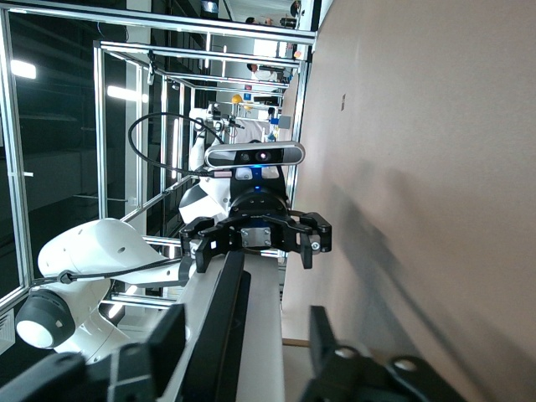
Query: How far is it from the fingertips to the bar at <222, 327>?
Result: Around 0.8 in to the bar at <222, 327>.
